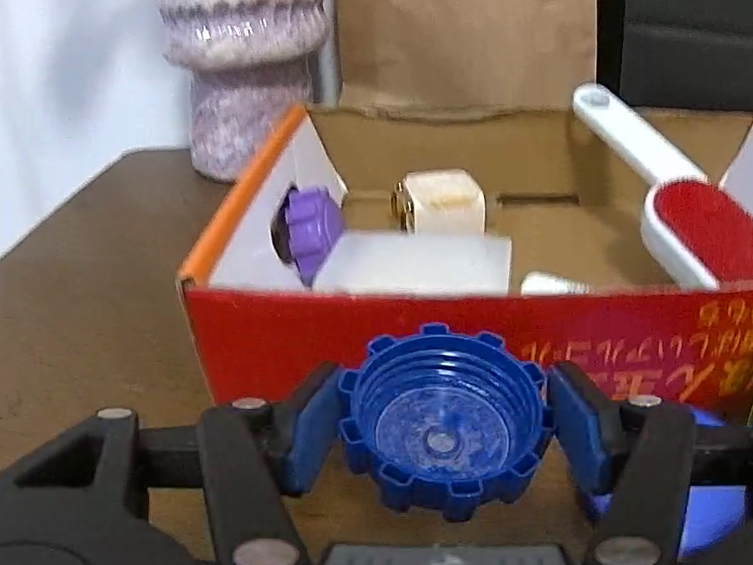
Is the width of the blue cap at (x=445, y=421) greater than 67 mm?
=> no
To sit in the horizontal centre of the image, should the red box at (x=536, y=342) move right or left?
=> left
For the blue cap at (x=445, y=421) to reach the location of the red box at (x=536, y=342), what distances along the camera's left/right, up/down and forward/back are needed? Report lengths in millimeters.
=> right 31 mm, up 7 mm and forward 65 mm
